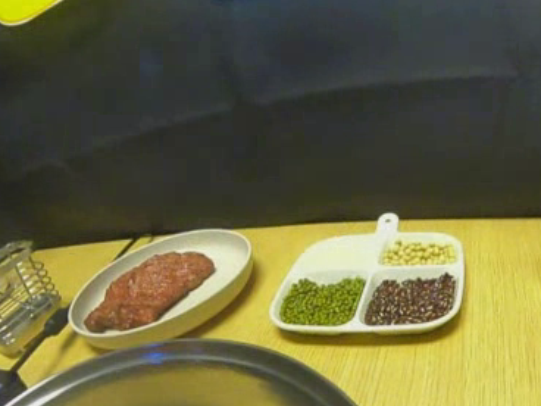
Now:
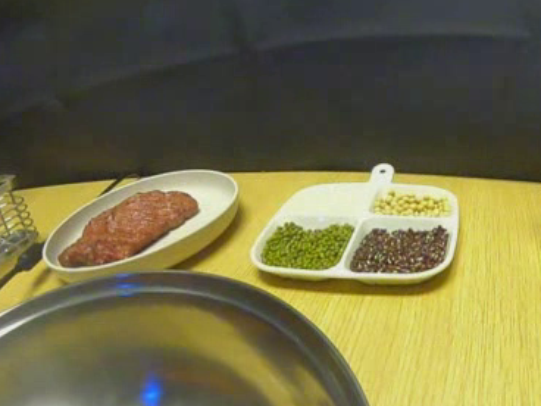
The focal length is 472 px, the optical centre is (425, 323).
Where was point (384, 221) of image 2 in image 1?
[393, 272]
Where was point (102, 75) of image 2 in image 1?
[106, 136]
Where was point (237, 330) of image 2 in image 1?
[261, 388]
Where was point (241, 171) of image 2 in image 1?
[253, 227]
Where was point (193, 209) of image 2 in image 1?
[209, 269]
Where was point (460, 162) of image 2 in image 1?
[462, 203]
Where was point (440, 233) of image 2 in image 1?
[447, 280]
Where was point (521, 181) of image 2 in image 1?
[521, 218]
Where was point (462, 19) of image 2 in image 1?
[447, 64]
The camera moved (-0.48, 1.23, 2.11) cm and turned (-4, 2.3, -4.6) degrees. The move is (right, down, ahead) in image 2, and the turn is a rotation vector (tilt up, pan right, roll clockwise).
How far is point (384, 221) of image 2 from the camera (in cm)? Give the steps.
Same point in image 1: (393, 272)
Lens distortion: too large to triangulate
Depth ≈ 38.9 cm
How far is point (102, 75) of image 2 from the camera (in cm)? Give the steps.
Same point in image 1: (106, 136)
Lens distortion: too large to triangulate
Depth ≈ 44.5 cm
